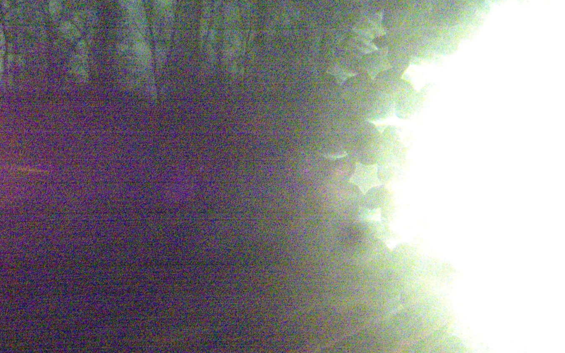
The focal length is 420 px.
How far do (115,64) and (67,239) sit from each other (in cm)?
466

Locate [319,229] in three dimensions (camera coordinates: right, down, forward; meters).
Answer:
(0.79, 1.11, 9.31)

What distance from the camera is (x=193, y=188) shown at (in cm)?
786

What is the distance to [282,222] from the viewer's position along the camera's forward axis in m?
8.88

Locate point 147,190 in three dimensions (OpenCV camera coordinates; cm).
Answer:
(-239, 24, 711)

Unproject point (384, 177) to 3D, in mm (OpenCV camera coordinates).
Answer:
(3271, 25, 14075)

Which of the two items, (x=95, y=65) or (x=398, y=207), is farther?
(x=398, y=207)

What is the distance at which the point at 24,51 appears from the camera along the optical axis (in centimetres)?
574

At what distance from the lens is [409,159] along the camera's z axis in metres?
14.0

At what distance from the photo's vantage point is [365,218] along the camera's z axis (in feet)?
33.5

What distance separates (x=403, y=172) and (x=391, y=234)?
389cm

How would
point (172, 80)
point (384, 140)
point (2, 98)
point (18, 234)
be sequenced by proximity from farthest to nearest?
point (384, 140), point (172, 80), point (2, 98), point (18, 234)

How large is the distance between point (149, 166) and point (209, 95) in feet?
7.17

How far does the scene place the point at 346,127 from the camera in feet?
39.6

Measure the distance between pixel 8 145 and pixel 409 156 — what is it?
10.1 m

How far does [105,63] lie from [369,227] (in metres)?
7.17

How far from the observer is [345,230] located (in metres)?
9.39

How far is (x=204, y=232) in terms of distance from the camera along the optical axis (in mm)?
10432

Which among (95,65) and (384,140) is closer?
(95,65)

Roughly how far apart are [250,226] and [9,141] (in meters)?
4.36

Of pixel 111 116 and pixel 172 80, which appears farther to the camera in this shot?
pixel 172 80

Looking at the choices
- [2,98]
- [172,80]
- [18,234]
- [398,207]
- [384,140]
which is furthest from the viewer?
[384,140]

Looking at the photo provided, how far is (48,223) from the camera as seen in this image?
19.5 feet
